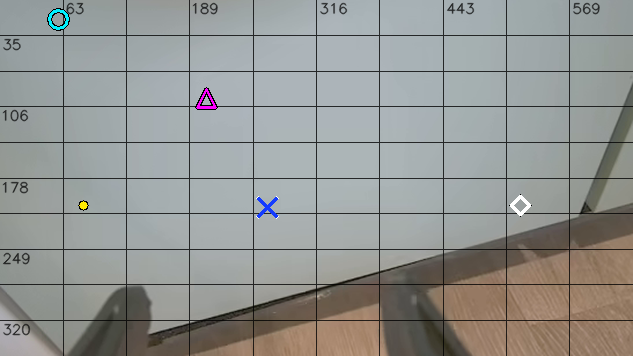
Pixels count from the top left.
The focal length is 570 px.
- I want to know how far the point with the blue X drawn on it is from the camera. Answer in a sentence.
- It's about 35.5 cm away.
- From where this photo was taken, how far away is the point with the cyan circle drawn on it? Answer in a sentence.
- It's roughly 23.5 cm from the lens.
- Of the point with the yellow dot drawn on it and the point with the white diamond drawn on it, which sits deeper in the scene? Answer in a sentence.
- Farther: the point with the white diamond drawn on it
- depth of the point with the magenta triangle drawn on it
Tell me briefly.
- Around 28.5 cm.
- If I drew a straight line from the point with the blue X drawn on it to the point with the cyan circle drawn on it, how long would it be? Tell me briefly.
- About 16.7 cm.
